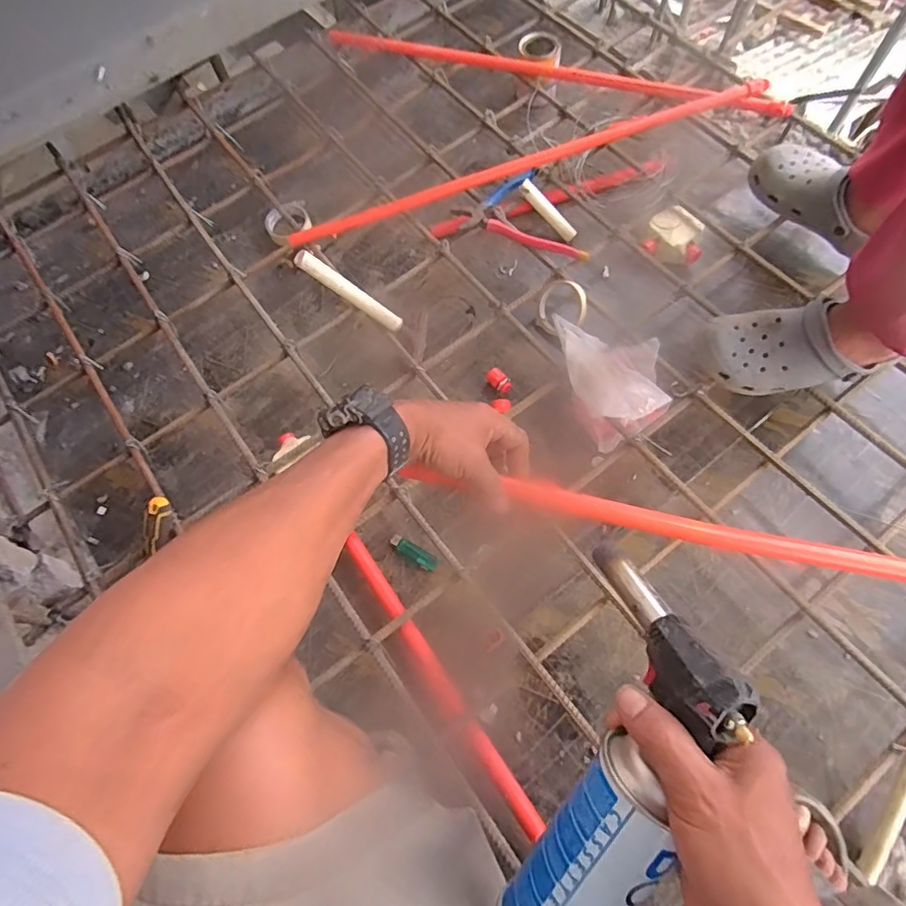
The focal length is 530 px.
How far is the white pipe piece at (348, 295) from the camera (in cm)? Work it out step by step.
Endpoints: (295, 254), (401, 327)
True size ≈ 19.7 cm
Size in the image = √((401 - 295)² + (327 - 254)²) = 129 px
Distance from the camera = focal length · true size / size in the image = 530 · 19.7 / 129 = 80.9 cm
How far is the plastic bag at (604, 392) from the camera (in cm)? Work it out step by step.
Endpoints: (566, 319), (599, 453)
True size ≈ 21.0 cm
Size in the image = √((599 - 566)² + (453 - 319)²) = 138 px
Distance from the camera = focal length · true size / size in the image = 530 · 21.0 / 138 = 80.7 cm
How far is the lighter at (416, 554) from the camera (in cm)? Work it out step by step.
Endpoints: (390, 540), (436, 568)
True size ≈ 8.1 cm
Size in the image = √((436 - 390)² + (568 - 540)²) = 54 px
Distance from the camera = focal length · true size / size in the image = 530 · 8.1 / 54 = 79.5 cm
